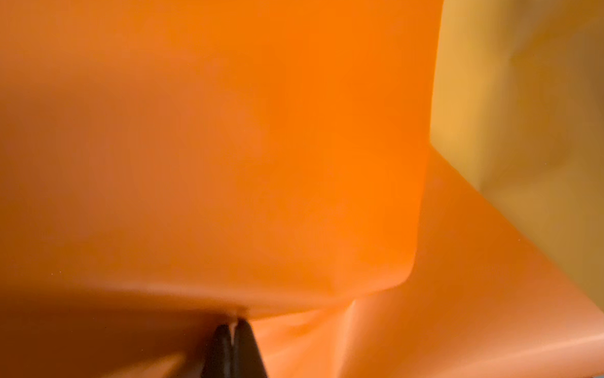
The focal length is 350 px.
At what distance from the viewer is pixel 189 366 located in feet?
0.303

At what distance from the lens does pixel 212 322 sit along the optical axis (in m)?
0.095

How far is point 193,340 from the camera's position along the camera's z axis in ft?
0.305

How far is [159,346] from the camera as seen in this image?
0.088 metres

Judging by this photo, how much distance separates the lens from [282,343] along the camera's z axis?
114mm
